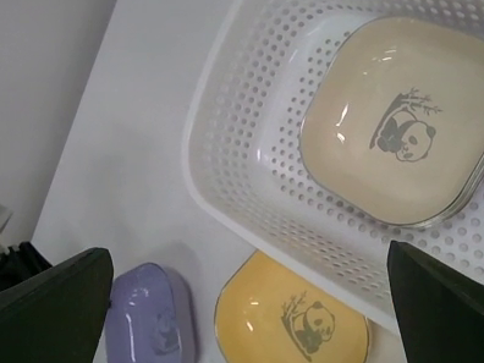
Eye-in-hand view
**The yellow plate at (292,342): how far in front of the fingers, along the direction the hand points? A rough figure will do.**
4 in or so.

**Which way to the yellow plate at (292,342) from the tool tip, left or right?**
Right!

